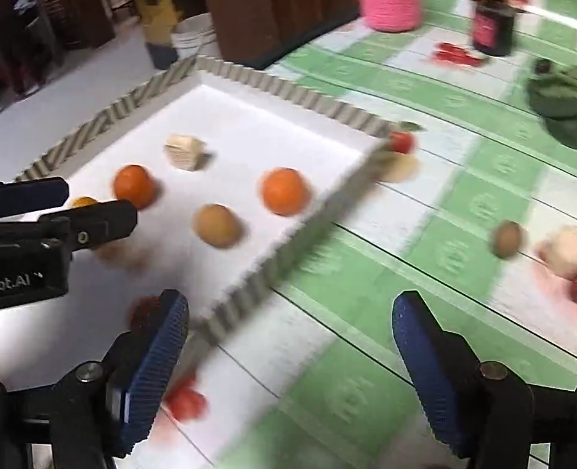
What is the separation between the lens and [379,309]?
0.660 feet

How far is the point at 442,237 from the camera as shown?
0.223 meters

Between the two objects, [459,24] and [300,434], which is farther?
[459,24]

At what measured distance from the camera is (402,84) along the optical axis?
0.334m

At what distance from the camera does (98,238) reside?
14.9cm

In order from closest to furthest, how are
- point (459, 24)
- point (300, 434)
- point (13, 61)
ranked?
point (300, 434)
point (459, 24)
point (13, 61)

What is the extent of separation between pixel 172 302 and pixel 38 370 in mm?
171

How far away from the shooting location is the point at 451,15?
1.437 ft

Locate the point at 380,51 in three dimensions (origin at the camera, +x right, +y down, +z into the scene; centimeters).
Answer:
(10.6, -20.7, 38.6)

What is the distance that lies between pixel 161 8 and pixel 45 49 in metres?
2.018

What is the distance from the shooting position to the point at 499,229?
19.9cm

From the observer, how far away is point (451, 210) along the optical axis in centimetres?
23.3

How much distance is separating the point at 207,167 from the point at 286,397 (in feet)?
0.604

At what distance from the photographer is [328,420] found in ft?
0.546

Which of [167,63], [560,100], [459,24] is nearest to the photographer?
[560,100]

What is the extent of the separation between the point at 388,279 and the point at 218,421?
12.1 cm

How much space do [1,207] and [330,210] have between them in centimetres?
19.4

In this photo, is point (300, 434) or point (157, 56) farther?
point (157, 56)

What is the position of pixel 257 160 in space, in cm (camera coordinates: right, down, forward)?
(-2.4, -5.6, 28.5)

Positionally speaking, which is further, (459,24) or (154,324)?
(459,24)

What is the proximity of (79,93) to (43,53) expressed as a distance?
1.247 m

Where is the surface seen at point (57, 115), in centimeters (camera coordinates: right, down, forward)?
(-160.3, -78.6, 217.3)

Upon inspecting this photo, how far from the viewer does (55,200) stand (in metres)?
0.200
